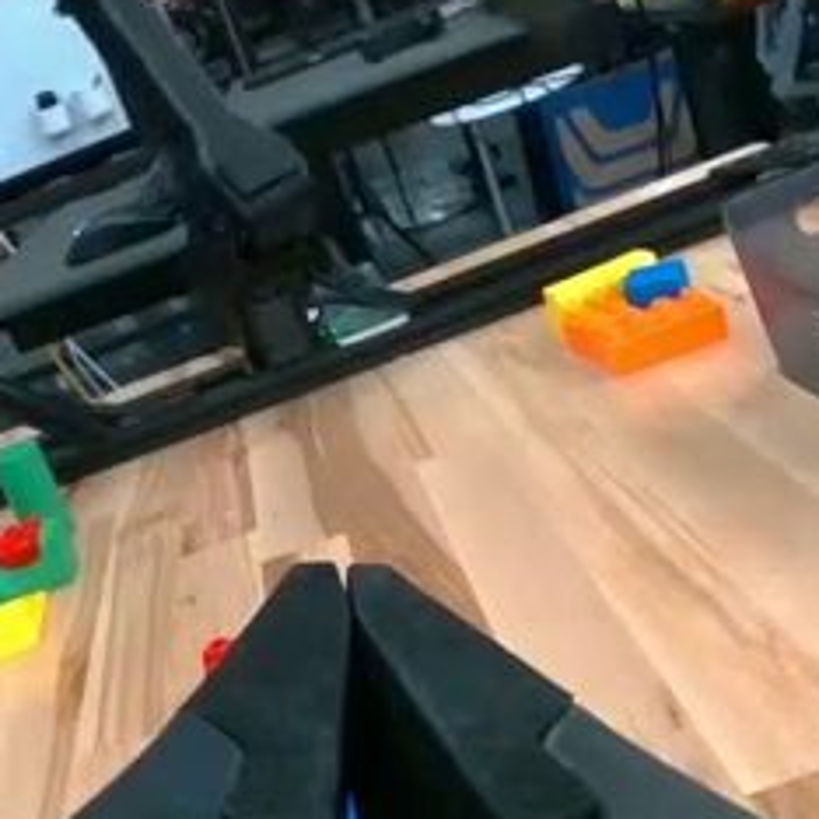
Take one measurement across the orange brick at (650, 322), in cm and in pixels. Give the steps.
Real span ≈ 8.0 cm
Edges: (573, 349), (716, 301)
Apparent span = √((716 - 573)² + (349 - 301)²) = 151 px
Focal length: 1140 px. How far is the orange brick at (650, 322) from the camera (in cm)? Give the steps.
Depth = focal length · real span / apparent span = 1140 · 8.0 / 151 = 60.4 cm
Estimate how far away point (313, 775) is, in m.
0.066
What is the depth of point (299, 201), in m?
0.729
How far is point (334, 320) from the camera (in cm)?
82.5
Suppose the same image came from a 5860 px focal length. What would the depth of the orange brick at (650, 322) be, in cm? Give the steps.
Depth = focal length · real span / apparent span = 5860 · 8.0 / 151 = 310.5 cm
